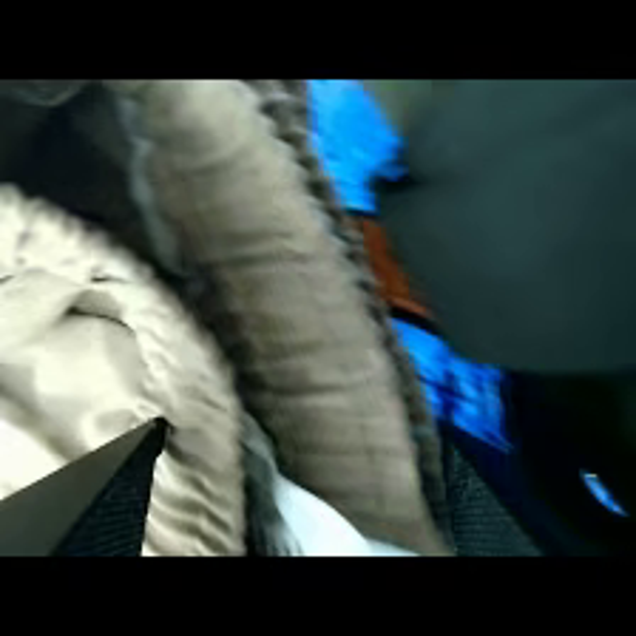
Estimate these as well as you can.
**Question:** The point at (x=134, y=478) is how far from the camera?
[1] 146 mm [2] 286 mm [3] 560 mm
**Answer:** [1]

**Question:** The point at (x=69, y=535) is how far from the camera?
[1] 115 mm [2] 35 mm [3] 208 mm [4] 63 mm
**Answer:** [1]

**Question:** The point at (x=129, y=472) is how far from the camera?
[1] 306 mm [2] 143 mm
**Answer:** [2]

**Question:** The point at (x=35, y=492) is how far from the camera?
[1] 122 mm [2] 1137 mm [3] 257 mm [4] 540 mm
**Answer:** [1]

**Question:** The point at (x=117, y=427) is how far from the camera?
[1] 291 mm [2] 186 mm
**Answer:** [2]

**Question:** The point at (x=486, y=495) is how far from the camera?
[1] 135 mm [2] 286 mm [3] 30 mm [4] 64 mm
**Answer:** [1]

